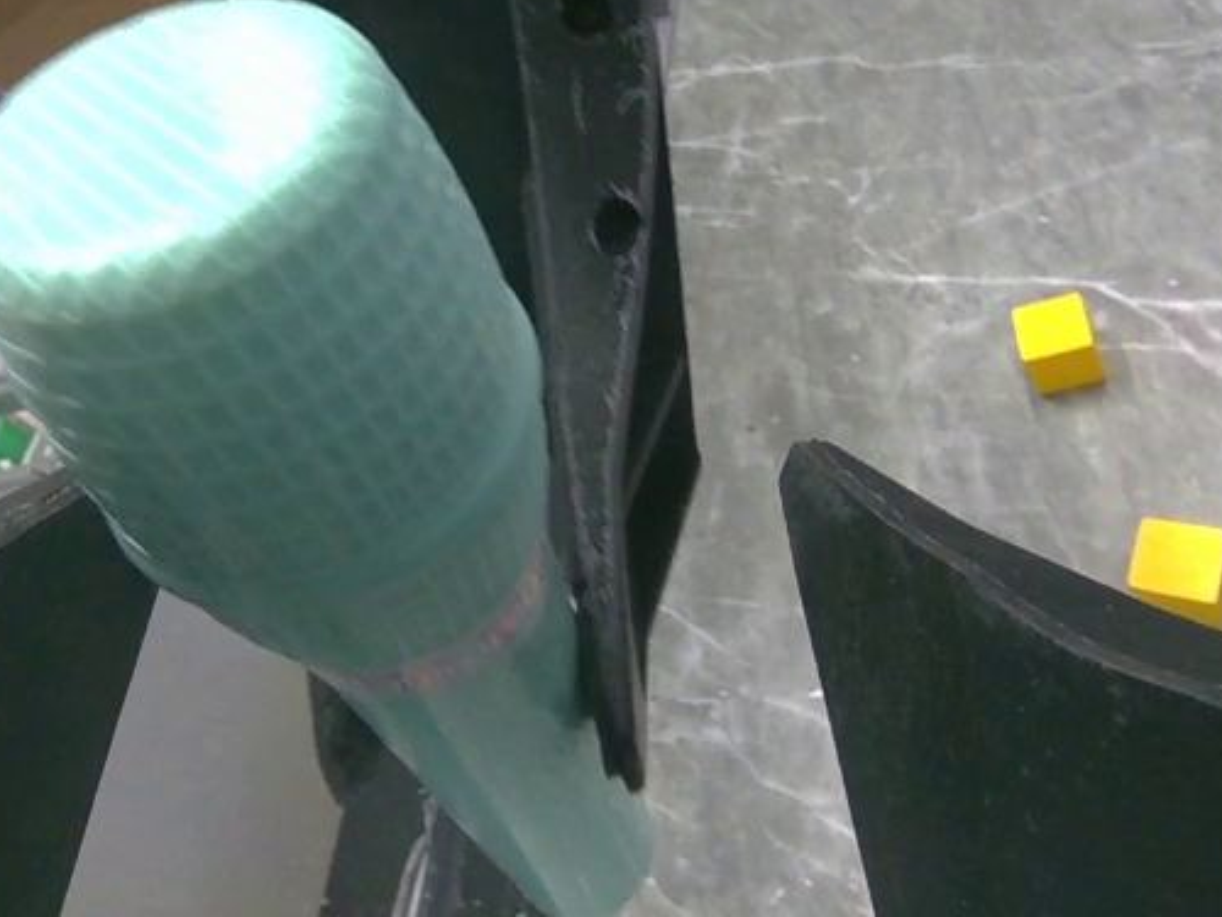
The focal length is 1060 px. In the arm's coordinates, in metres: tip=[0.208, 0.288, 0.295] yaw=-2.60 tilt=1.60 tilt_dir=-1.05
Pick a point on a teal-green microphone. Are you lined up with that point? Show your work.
Teal-green microphone: at (255, 319)
Spot straight below the gripper: (627, 587)
Error right in the image ≈ 0.028 m, ignoring height (the point only appears left of the landing spot because of the viewpoint)
Error up in the image ≈ -0.037 m, ignoring height (the point only appears above the landing spot because of the viewpoint)
Image right, in the arm's axes = (cos(yaw), sin(yaw)) = (cos(-2.60), sin(-2.60)) = (-0.857, -0.516)
Image up, in the arm's axes = (-sin(yaw), cos(yaw)) = (0.516, -0.857)
Move = error right × image right + error up × image up = 0.028 × (-0.857, -0.516) + (-0.037) × (0.516, -0.857) = (-0.043, 0.017) m
Target = tip + move = (0.208, 0.288) + (-0.043, 0.017) = (0.165, 0.305) m
Length of the move = √((-0.043)² + 0.017²) = 0.046 m
Lined up (within 0.02 m)? 0.046 ≥ 0.02, so no
